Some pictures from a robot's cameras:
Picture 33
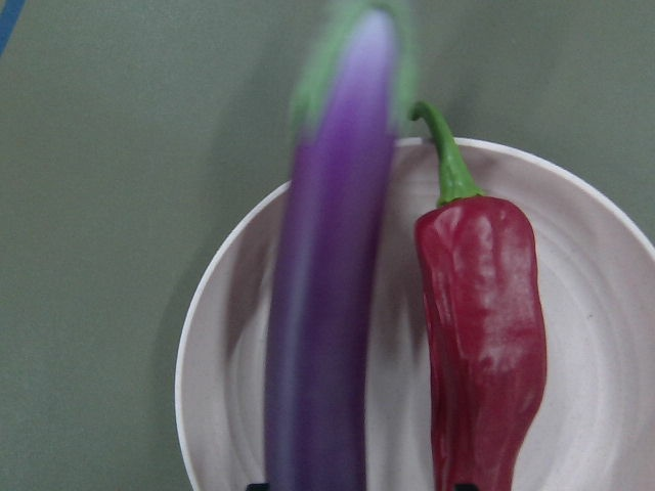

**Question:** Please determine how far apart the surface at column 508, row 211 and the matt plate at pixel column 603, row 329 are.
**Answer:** 75 mm

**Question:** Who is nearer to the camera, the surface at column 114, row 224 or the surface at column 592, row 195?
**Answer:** the surface at column 592, row 195

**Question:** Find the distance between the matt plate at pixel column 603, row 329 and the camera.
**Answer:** 196 mm

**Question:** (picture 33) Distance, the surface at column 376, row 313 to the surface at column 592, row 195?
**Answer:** 97 mm

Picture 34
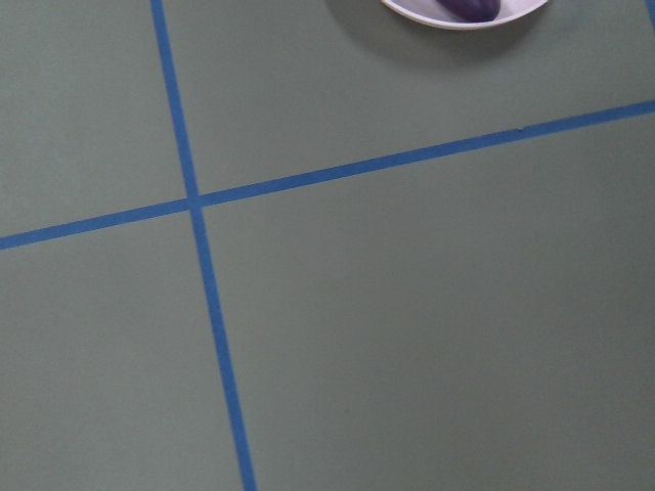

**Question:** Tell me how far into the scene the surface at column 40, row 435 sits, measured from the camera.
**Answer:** 368 mm

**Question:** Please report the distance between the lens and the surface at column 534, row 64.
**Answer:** 382 mm

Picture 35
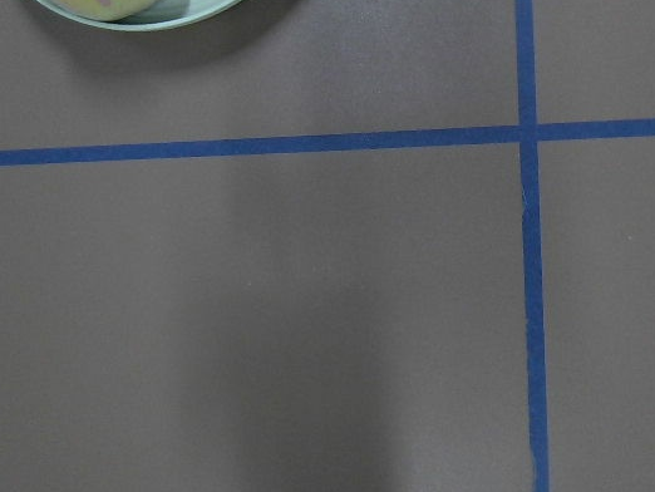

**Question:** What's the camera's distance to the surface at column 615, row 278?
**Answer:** 333 mm

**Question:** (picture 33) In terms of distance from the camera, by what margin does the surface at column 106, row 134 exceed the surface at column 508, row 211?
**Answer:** 66 mm

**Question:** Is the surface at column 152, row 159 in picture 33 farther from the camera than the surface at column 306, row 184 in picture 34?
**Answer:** nope

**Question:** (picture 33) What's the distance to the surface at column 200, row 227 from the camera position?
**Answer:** 225 mm

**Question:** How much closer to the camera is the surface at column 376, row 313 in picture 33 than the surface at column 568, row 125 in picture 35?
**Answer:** 127 mm

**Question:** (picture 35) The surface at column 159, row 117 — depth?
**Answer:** 364 mm

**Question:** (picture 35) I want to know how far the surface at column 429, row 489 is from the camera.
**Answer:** 341 mm

